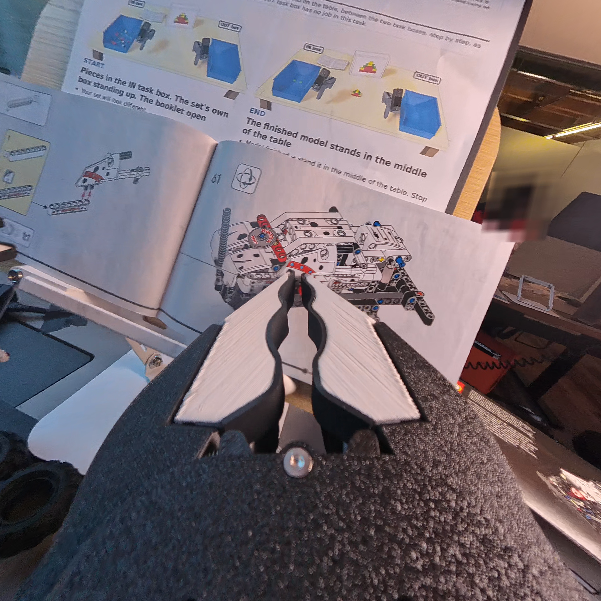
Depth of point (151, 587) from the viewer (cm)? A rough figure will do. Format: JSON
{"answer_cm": 4}
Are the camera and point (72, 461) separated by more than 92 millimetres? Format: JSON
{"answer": true}
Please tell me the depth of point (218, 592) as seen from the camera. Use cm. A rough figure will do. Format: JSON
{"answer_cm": 4}
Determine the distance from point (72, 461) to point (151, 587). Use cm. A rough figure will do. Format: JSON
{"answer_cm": 28}
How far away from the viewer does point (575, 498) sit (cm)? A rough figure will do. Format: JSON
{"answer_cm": 17}
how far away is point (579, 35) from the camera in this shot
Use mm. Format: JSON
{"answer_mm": 2155}
